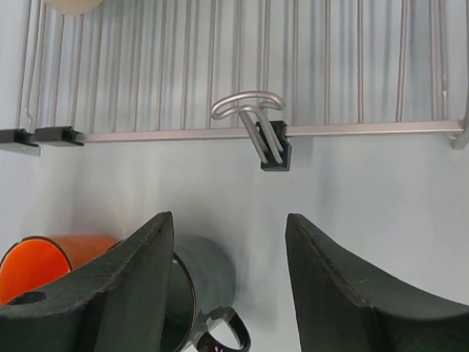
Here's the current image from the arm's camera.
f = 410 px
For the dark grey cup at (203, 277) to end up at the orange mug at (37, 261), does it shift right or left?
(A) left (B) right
(A) left
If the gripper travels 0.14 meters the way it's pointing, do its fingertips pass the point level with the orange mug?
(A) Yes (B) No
(A) Yes
